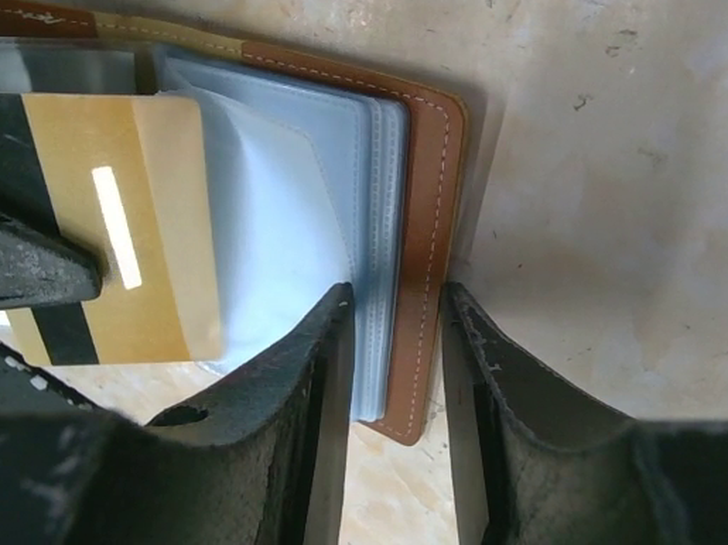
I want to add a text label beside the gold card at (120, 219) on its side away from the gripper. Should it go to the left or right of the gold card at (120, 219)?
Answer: left
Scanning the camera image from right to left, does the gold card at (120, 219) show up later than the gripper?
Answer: yes
